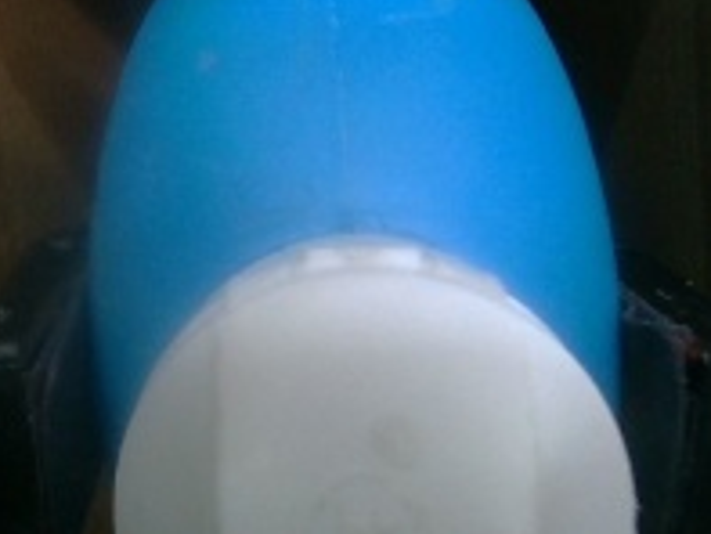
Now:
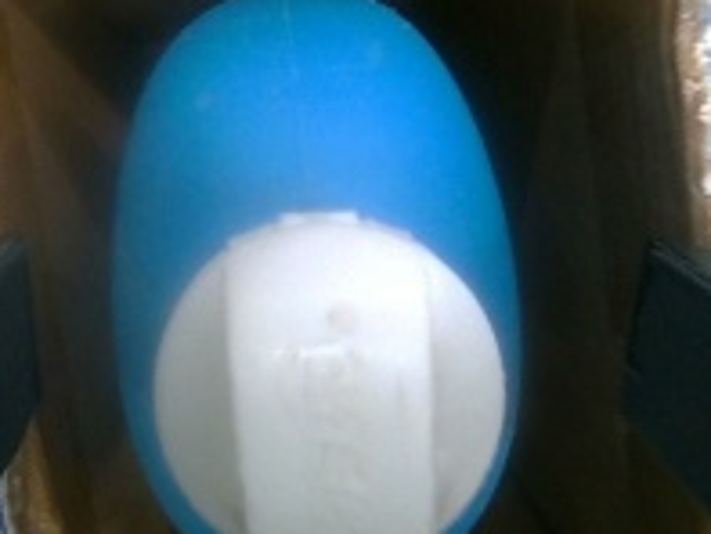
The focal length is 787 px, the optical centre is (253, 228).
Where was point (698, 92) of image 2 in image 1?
out of view
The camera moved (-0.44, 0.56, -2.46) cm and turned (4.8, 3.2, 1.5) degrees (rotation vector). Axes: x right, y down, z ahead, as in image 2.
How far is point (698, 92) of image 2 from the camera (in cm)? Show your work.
Match in image 1: out of view, so can't triangulate
Depth by eye: about 9.5 cm
